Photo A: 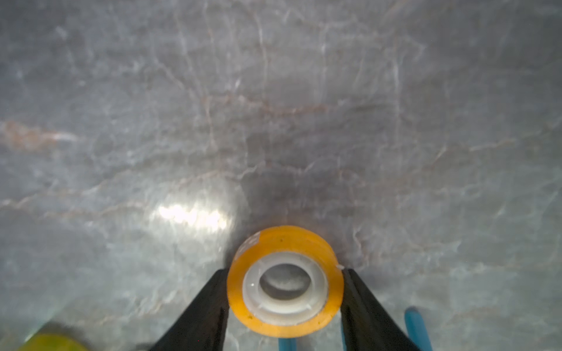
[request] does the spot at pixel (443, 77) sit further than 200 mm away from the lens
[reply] Nope.
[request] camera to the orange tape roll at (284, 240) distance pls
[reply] 82 mm.
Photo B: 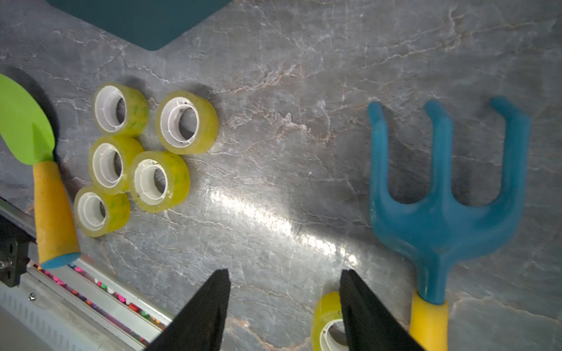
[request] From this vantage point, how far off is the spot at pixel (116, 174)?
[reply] 187 mm.
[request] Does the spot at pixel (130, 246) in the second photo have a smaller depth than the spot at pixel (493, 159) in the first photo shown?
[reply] Nope.
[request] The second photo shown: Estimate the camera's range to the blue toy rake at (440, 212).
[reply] 108 mm.
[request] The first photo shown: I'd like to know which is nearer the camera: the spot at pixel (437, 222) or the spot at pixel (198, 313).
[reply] The spot at pixel (198, 313).
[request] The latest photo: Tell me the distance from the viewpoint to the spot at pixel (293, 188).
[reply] 149 mm.
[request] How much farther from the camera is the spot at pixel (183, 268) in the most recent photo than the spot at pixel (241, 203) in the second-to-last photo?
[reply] 94 mm.
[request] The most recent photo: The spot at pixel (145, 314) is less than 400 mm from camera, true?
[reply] Yep.
